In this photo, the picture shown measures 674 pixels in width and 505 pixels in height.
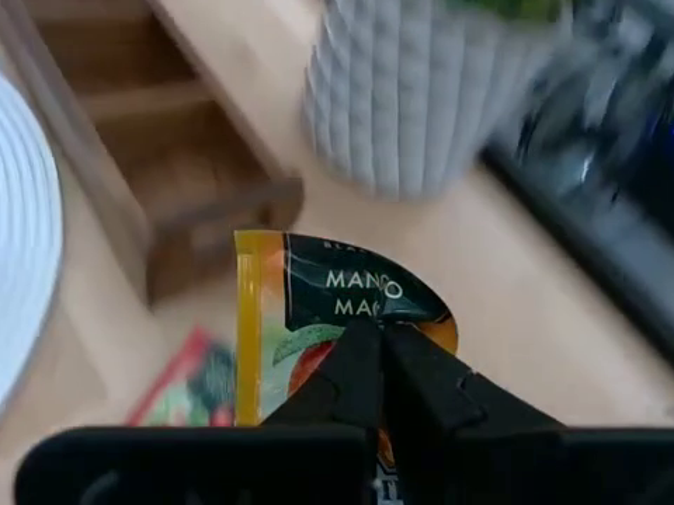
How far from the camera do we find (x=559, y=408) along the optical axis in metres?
0.262

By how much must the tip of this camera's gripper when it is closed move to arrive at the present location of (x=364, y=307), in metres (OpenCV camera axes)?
(-0.004, -0.007, -0.006)

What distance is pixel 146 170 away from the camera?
0.807 ft

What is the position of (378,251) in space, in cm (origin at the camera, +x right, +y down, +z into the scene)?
(2.6, 0.0, 28.3)

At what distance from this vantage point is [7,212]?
0.704 ft

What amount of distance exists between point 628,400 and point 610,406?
0.018 meters

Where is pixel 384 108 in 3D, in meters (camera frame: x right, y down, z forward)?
(0.026, -0.079, 0.250)

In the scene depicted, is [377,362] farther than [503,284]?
No

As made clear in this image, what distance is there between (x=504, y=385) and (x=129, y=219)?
215 mm

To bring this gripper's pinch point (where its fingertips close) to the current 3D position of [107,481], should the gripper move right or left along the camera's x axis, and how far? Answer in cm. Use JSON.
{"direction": "left", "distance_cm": 2.8}

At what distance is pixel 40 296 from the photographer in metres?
0.199

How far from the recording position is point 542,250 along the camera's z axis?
33.7cm

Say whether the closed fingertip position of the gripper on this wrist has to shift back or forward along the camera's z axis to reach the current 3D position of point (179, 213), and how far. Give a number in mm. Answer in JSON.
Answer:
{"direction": "forward", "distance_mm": 74}

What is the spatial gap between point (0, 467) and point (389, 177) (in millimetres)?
236

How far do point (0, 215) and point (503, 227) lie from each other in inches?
12.13

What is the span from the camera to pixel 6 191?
220mm

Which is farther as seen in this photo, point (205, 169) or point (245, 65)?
point (245, 65)

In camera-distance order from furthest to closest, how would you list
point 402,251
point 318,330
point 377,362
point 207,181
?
1. point 402,251
2. point 207,181
3. point 318,330
4. point 377,362

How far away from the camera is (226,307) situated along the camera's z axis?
22.8cm

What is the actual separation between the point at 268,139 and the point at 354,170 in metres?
0.063

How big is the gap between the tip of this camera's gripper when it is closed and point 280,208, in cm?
11.6

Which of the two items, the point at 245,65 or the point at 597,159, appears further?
the point at 597,159

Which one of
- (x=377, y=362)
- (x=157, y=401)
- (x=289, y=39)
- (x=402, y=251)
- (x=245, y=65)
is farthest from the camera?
(x=289, y=39)

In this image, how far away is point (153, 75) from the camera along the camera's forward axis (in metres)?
0.290

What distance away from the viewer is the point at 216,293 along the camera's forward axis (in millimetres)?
230

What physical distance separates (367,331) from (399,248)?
19.9cm

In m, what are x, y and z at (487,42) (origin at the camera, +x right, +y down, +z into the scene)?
(0.070, -0.098, 0.211)
